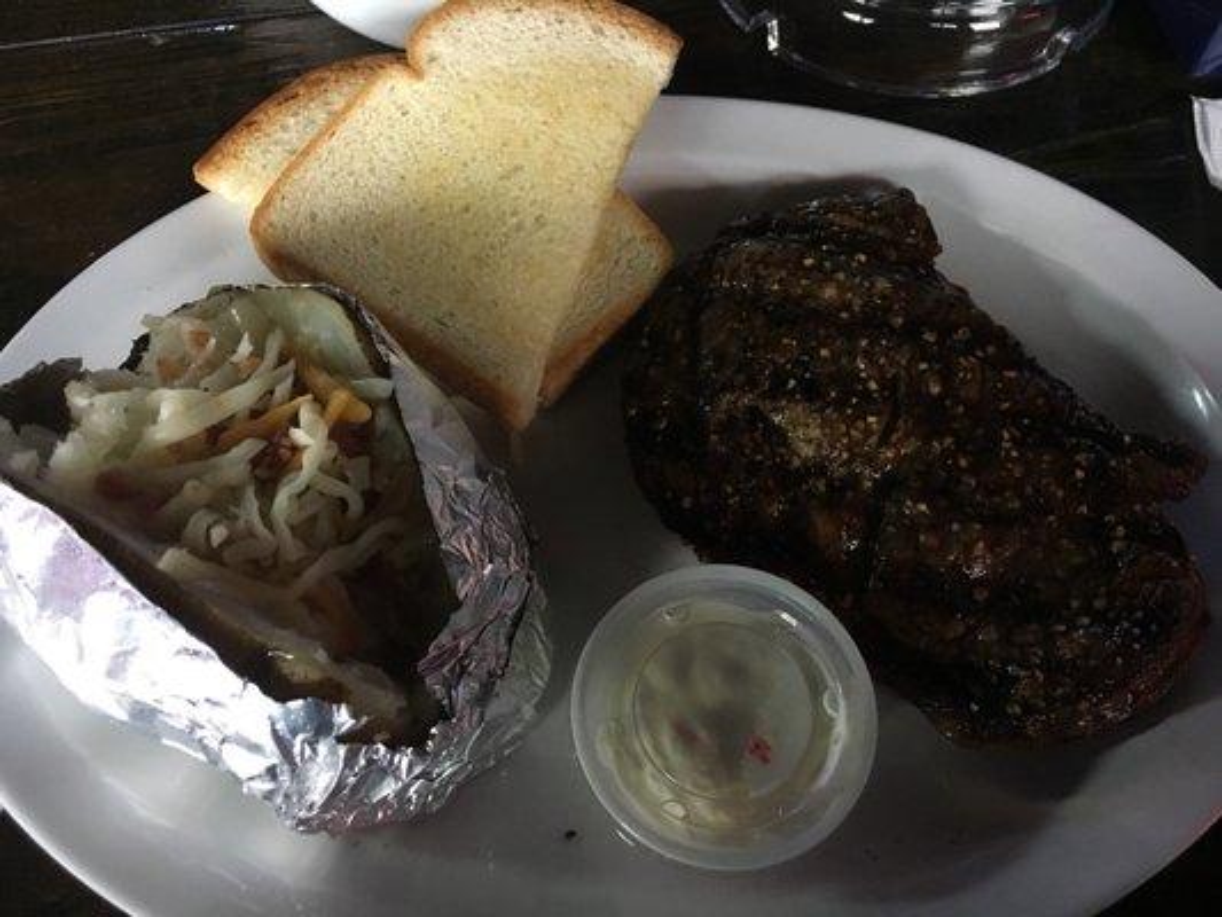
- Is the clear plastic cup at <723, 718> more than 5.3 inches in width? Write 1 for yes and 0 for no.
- 0
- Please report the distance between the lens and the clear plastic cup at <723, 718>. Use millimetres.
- It's about 455 millimetres away.
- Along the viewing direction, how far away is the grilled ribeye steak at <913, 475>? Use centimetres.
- The grilled ribeye steak at <913, 475> sits about 45.2 centimetres away.
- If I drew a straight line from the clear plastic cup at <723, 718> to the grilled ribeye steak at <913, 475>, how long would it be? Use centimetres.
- Around 6.8 centimetres, point to point.
